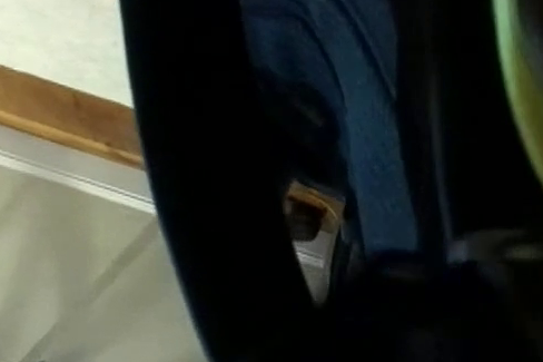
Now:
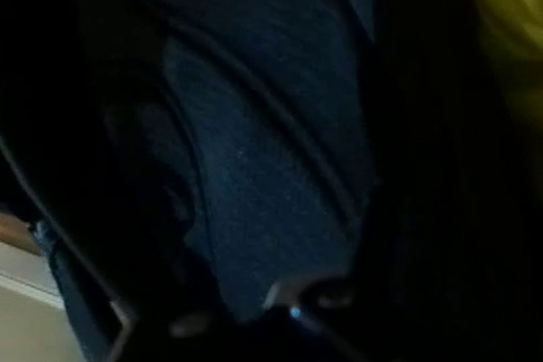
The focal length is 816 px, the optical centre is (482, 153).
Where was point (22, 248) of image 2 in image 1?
hidden
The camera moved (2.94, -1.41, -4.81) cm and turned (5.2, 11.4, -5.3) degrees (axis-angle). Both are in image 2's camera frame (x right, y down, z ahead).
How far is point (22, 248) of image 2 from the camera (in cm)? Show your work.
Same point in image 1: hidden, so can't triangulate
Estimated depth ≈ 301.3 cm
